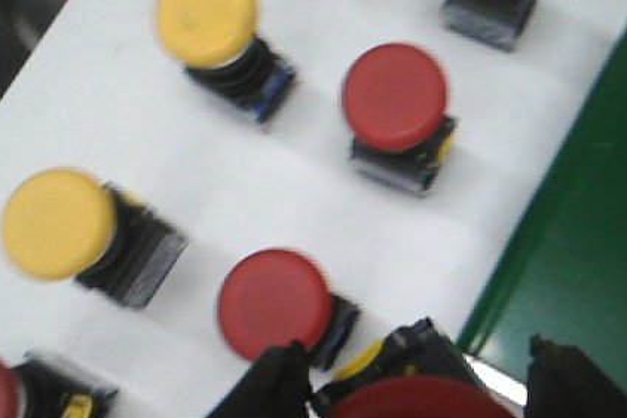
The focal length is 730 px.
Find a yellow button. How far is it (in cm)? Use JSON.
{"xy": [60, 216], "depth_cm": 24.9}
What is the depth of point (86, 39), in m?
0.344
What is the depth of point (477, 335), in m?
0.241
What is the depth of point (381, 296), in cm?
31.4
